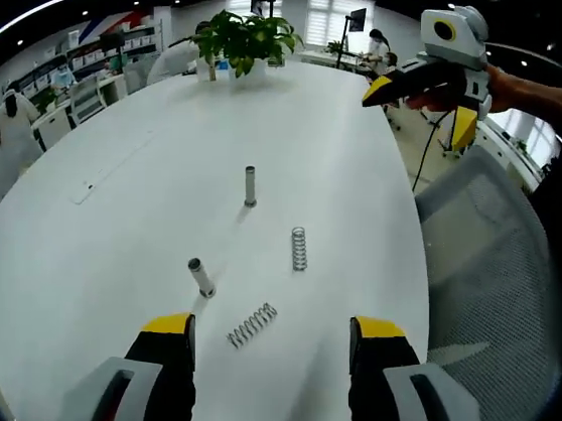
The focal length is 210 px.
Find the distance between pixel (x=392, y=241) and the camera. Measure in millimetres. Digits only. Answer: 263
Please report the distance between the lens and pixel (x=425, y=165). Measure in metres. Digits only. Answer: 2.127
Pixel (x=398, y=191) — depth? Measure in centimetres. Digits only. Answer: 34.2
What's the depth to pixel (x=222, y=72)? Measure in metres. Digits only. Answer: 1.024
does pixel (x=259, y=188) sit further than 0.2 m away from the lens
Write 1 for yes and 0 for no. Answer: 1
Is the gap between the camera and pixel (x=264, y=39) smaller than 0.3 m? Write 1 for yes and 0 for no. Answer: 0
